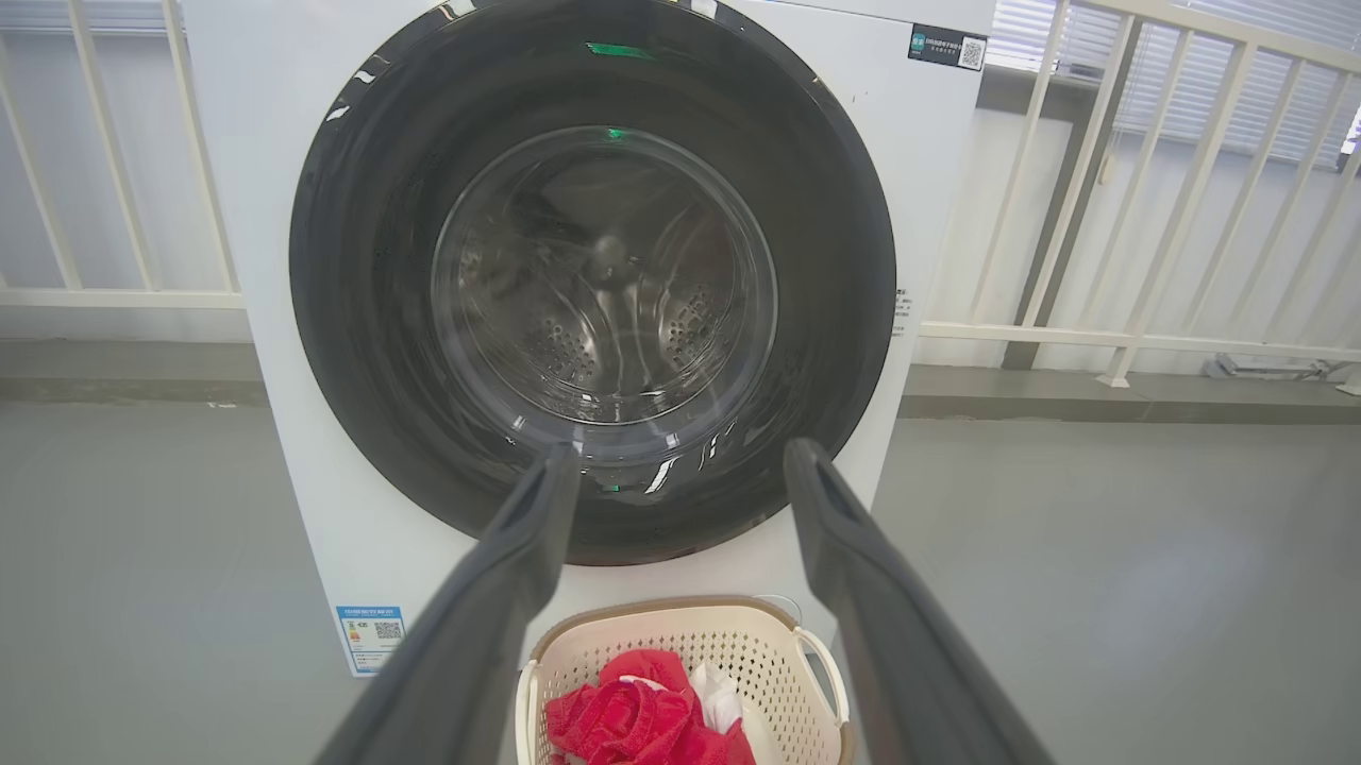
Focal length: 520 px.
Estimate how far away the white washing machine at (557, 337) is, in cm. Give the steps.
Real size ≈ 59.2 cm
Edges: (254, 337), (914, 337)
Size in the image = 914 - 254 = 660 px
Depth = focal length · real size / size in the image = 520 · 59.2 / 660 = 46.6 cm
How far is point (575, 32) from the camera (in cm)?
32.8
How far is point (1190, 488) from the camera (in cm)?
120.2
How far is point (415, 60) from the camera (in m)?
0.327
